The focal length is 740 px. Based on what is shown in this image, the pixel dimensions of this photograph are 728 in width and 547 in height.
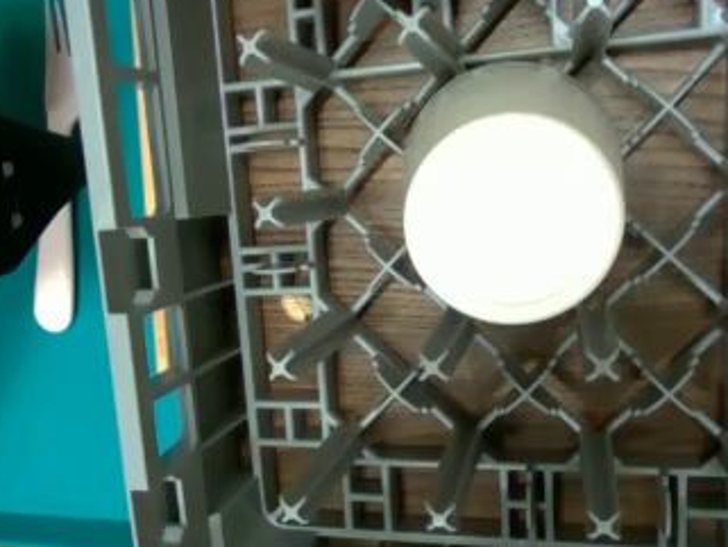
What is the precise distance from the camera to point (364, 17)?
294 millimetres

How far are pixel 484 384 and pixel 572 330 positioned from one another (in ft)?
0.15

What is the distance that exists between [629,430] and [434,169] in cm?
17.1

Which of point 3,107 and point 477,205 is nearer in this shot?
point 477,205

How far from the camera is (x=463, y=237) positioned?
0.651 feet

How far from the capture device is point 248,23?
1.080ft

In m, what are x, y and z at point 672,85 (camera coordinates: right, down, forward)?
(0.117, -0.071, 0.286)

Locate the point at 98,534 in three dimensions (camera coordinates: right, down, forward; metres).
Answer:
(-0.145, 0.142, 0.389)

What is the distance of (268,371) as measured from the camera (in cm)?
34.6

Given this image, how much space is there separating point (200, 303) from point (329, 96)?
4.10 inches

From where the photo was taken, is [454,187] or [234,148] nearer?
[454,187]

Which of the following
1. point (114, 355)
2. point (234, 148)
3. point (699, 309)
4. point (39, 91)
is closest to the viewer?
point (114, 355)

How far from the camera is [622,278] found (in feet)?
0.98

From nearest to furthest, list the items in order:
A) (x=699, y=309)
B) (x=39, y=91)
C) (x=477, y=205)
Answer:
(x=477, y=205) → (x=699, y=309) → (x=39, y=91)

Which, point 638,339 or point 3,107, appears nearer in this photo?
point 638,339

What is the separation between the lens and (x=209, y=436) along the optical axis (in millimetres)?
310

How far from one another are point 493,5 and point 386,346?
146mm

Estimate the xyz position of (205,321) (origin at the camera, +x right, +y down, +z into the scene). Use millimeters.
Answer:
(-68, 20, 312)

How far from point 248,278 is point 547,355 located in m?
0.14

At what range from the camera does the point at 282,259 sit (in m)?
0.33

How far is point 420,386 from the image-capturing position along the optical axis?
32.0 centimetres

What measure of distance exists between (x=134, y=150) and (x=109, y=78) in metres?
0.06

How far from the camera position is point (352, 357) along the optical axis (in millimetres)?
334
